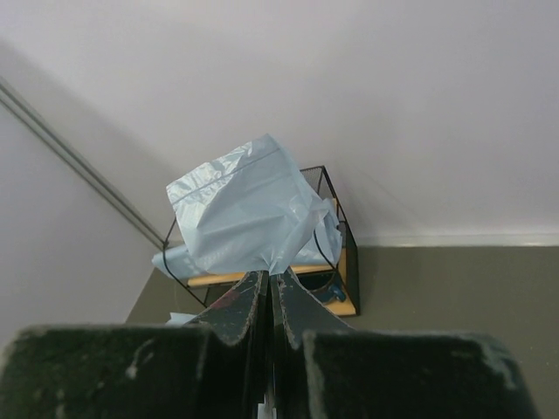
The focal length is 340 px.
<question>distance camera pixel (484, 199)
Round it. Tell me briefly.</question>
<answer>Somewhere near 0.61 metres.</answer>
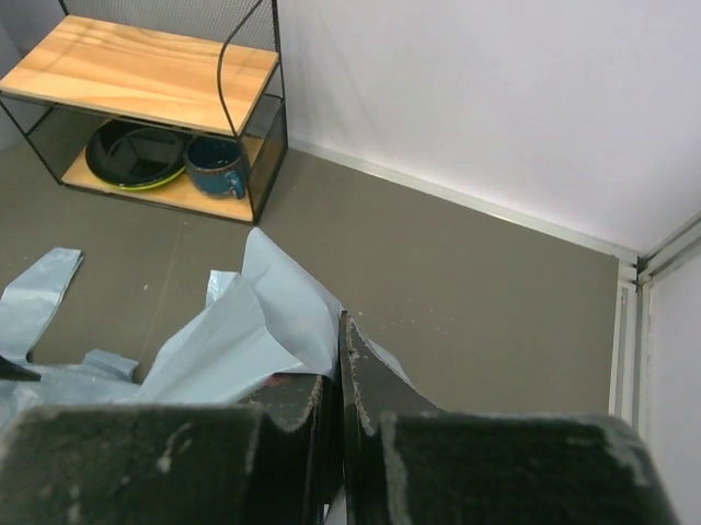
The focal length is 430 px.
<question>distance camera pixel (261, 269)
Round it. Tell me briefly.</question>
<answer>Somewhere near 0.16 metres.</answer>
